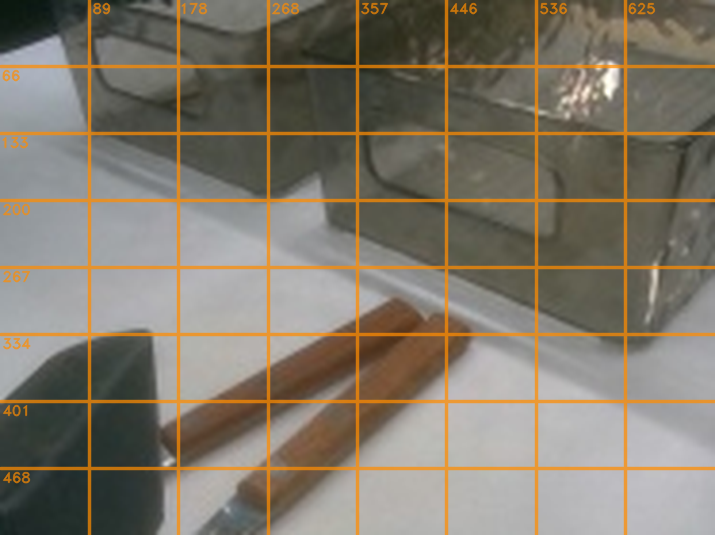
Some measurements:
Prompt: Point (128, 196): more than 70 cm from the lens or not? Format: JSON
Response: {"value": false}

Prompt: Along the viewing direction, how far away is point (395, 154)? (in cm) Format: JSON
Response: {"value_cm": 31}

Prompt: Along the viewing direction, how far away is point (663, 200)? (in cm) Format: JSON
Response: {"value_cm": 25}

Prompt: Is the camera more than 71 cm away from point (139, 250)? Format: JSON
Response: {"value": false}

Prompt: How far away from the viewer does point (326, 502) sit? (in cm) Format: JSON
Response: {"value_cm": 24}

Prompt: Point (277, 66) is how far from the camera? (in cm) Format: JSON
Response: {"value_cm": 36}

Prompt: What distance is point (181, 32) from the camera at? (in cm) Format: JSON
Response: {"value_cm": 36}

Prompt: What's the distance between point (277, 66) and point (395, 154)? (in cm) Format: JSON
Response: {"value_cm": 8}

